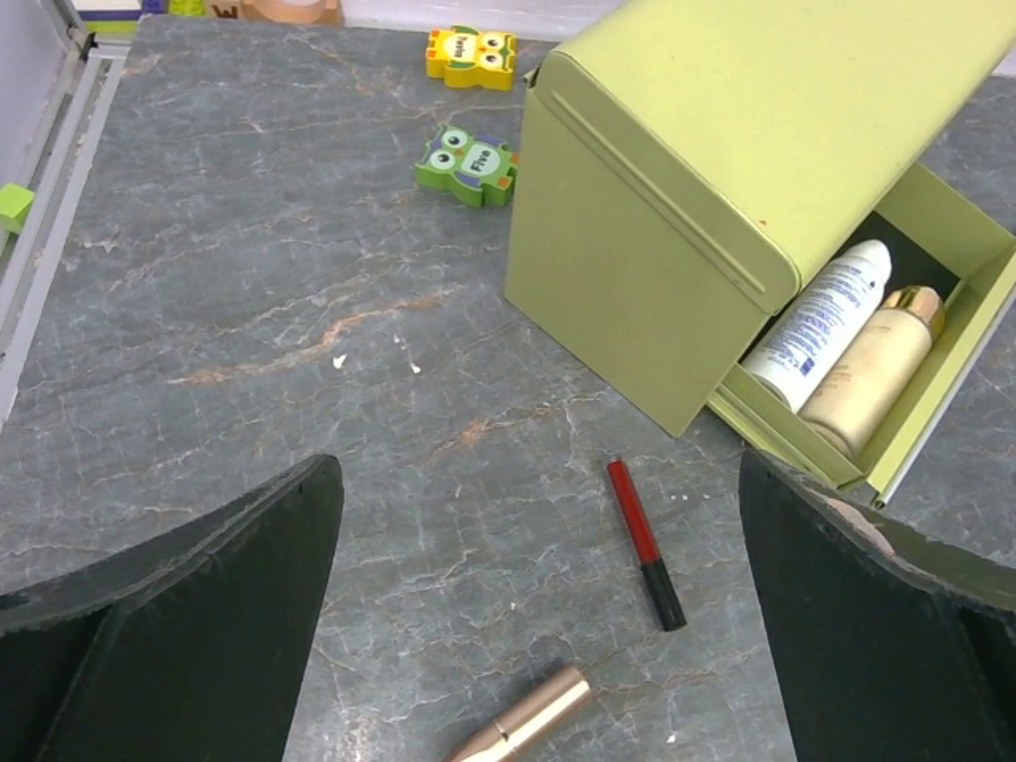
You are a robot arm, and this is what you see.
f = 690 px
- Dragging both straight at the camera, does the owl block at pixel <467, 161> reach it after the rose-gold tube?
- Yes
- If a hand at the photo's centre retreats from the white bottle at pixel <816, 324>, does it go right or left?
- Left
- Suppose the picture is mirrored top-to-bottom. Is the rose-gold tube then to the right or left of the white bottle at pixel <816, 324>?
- Left
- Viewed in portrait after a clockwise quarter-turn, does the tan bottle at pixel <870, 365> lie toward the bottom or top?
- Bottom
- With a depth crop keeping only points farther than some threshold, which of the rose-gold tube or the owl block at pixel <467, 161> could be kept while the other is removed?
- The owl block
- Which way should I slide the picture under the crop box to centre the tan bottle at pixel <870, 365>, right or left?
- Left
